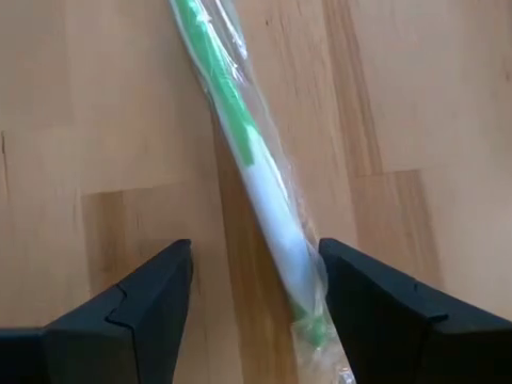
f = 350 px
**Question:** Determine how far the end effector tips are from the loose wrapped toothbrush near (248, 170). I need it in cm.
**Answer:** ~3.1 cm

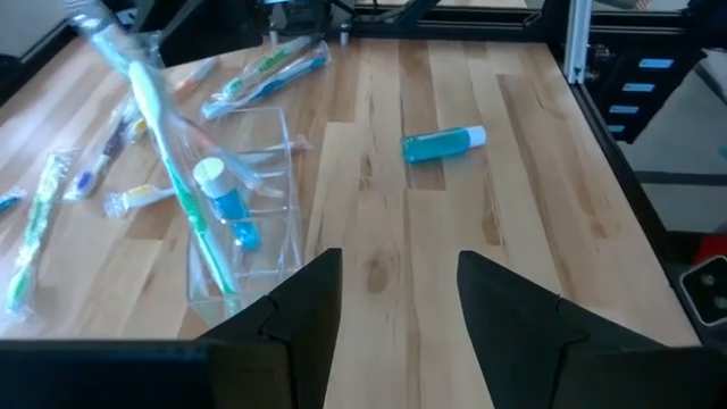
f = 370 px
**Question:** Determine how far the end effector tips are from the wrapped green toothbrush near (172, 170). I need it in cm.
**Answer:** ~16.9 cm

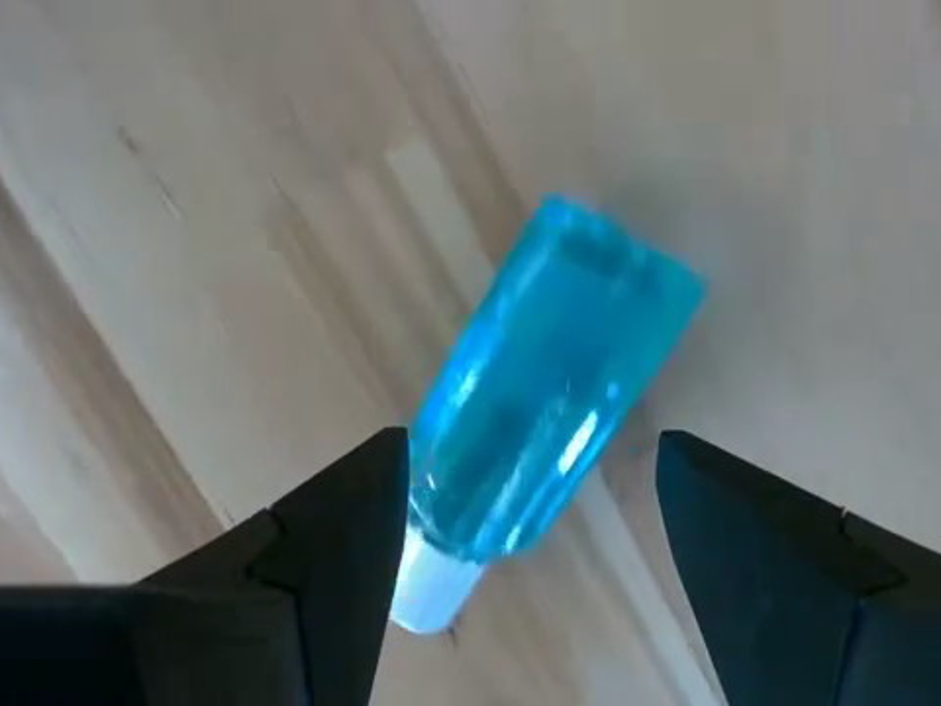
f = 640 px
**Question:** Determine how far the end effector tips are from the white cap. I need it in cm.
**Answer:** ~4.0 cm

